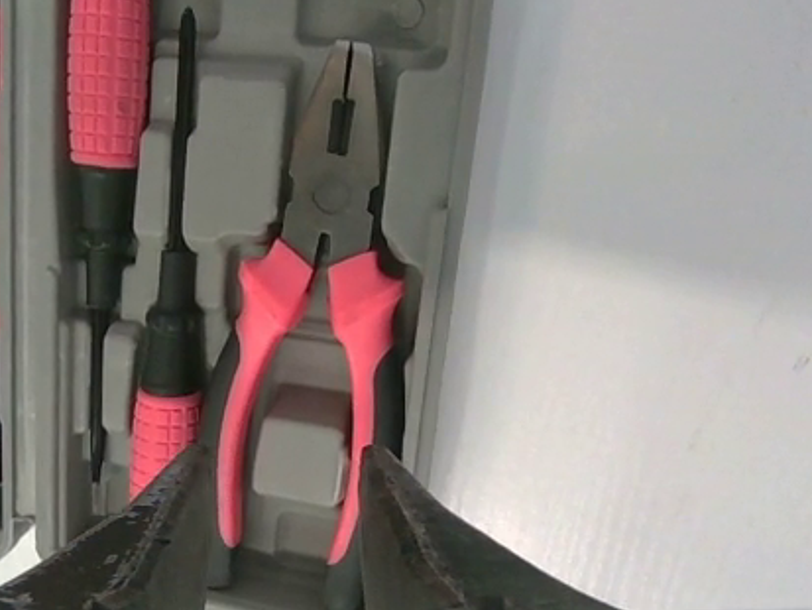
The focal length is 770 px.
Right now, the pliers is 0.08 m from the gripper tips.
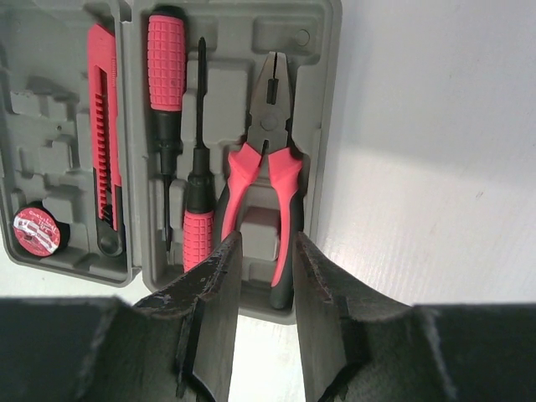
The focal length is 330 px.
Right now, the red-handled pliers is 0.08 m from the gripper tips.
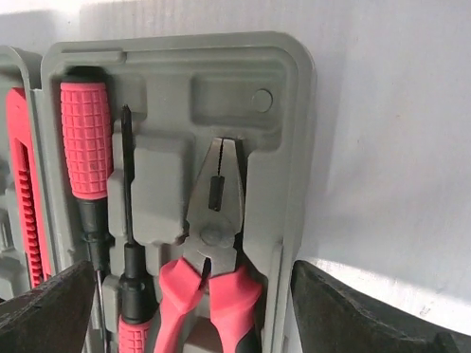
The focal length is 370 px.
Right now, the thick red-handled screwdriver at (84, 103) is 0.09 m from the gripper tips.
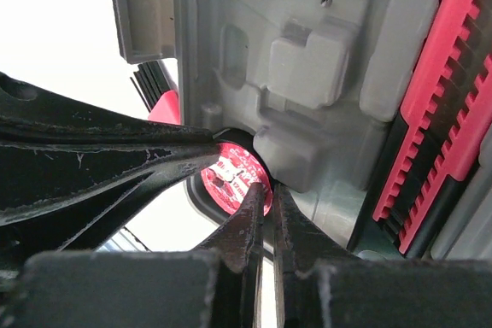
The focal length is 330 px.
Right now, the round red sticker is 0.02 m from the gripper tips.
